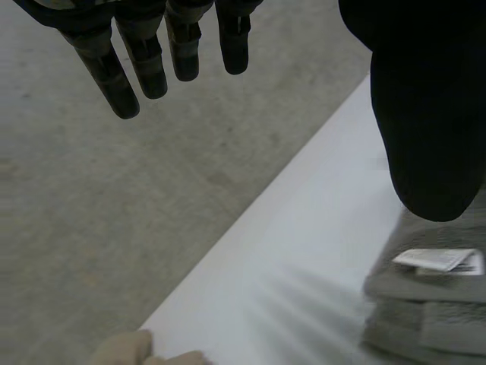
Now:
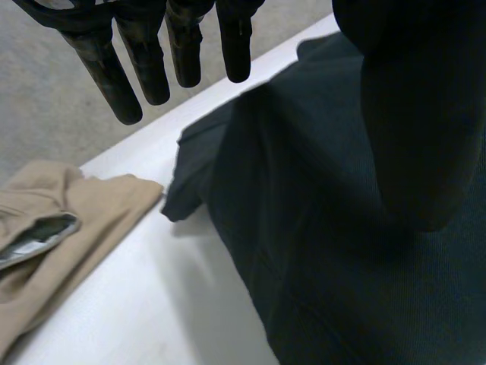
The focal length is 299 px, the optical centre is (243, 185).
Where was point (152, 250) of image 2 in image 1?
out of view
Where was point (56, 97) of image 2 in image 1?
[116, 260]
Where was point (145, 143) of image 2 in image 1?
[204, 287]
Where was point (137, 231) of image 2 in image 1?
out of view
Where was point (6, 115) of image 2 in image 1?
[77, 290]
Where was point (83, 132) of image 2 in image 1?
[144, 285]
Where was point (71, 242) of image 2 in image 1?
out of view
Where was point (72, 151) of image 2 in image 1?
[138, 306]
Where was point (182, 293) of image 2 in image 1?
out of view
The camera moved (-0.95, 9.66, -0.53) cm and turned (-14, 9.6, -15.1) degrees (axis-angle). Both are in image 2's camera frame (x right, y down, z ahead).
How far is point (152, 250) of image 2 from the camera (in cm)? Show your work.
Same point in image 1: out of view, so can't triangulate
Depth: about 27.0 cm
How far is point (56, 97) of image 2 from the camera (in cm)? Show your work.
Same point in image 1: (116, 260)
Lens distortion: small
Without the rotation = (116, 260) rotated by (14, -9.6, 15.1) degrees = (48, 145)
Disparity in y = 145 - 97 = 48 px
Pixels from centre = 145 - 185 = -40 px
Depth = (focal length * move down - pixels from centre * move ahead) / disparity = (299 * 9.66 - (-40) * (-0.53)) / 48 = (2888.34 - 21.2) / 48 = 2867.14 / 48 = 59.7 cm
